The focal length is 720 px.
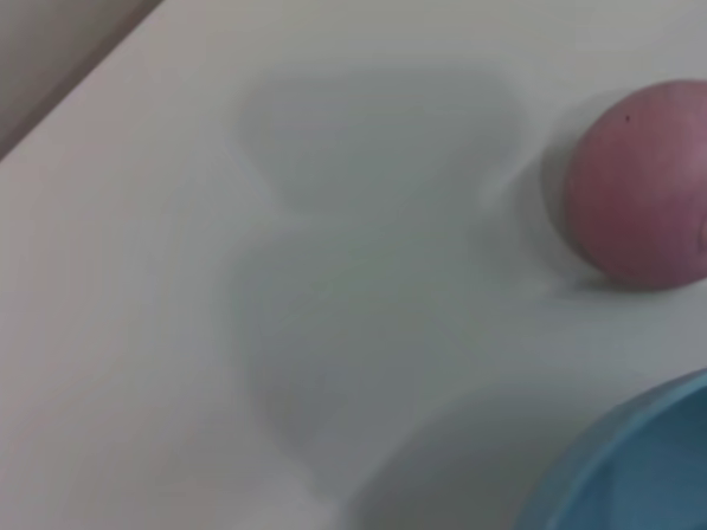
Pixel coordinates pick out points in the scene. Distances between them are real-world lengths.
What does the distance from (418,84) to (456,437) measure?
5.21 inches

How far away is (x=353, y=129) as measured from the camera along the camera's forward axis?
27.8cm

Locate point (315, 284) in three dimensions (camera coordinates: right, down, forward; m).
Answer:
(-0.014, 0.007, 0.270)

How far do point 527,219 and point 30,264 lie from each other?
0.634 feet

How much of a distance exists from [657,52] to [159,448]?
233 mm

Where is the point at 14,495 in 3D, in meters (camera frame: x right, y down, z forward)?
(-0.127, 0.087, 0.270)

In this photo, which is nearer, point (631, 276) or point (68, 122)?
point (631, 276)

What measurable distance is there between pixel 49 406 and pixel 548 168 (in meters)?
0.208

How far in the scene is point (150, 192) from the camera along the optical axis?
0.285 metres

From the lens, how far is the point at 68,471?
26.9cm

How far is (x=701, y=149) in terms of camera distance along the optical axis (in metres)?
0.212

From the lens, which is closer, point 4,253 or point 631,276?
point 631,276

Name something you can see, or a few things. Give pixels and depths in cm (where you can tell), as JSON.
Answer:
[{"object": "blue bowl", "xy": [644, 478]}, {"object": "pink ball", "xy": [647, 183], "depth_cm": 21.7}]

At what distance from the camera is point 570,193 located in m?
0.238

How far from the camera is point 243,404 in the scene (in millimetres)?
265

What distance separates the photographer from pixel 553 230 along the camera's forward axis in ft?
0.858

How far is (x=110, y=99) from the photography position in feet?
0.965
